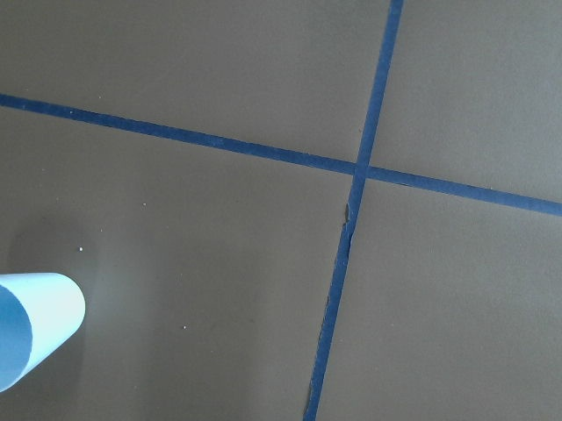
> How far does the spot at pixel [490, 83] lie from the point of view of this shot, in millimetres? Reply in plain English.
The spot at pixel [490, 83] has a depth from the camera of 324 mm.
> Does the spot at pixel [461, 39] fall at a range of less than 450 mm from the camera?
yep
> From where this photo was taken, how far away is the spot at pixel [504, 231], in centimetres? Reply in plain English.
In this image, the depth of the spot at pixel [504, 231] is roughly 32.4 cm.
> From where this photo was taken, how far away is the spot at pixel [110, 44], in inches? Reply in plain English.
The spot at pixel [110, 44] sits 13.2 in from the camera.
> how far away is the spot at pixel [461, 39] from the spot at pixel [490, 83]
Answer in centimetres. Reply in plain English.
The spot at pixel [461, 39] lies at a distance from the spot at pixel [490, 83] of about 4.2 cm.
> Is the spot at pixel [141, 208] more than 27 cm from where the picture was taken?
yep
